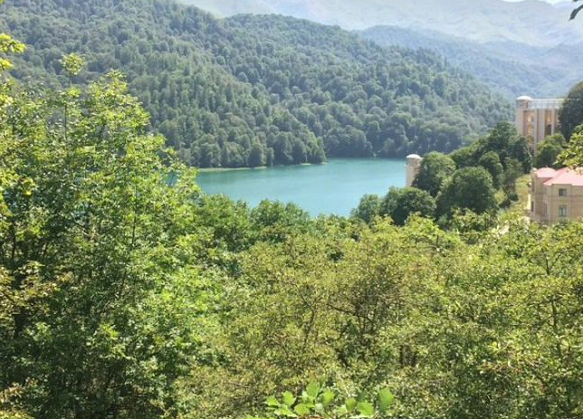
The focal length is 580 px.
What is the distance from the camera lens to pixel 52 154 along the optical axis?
33.7 ft

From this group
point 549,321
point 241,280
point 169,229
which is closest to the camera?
point 549,321

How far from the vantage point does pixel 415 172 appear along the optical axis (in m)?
60.2

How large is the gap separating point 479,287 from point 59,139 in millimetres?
7757

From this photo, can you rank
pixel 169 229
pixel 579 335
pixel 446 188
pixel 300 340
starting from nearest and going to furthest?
1. pixel 579 335
2. pixel 300 340
3. pixel 169 229
4. pixel 446 188

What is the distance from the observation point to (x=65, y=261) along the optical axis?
33.0ft

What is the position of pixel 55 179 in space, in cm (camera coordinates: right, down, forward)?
(-415, -54, 1014)

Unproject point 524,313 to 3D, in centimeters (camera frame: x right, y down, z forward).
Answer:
(273, 120, 691)

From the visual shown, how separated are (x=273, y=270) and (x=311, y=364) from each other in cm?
425

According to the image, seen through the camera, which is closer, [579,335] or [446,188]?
[579,335]

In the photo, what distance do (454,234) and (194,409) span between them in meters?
9.06

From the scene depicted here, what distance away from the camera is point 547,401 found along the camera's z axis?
4.78m

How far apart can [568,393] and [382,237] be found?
257 inches

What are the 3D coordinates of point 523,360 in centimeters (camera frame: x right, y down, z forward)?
(202, 130, 518)

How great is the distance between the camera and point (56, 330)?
9.17m

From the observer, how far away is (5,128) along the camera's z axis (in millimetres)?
9407

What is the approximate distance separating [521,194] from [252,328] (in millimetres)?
39020

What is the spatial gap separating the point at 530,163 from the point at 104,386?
49.0 meters

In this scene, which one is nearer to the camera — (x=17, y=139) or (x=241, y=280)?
(x=17, y=139)

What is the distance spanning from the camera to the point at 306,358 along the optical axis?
831cm

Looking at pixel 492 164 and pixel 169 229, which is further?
pixel 492 164

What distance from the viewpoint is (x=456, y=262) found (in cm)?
1096

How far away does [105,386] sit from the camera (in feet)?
31.9
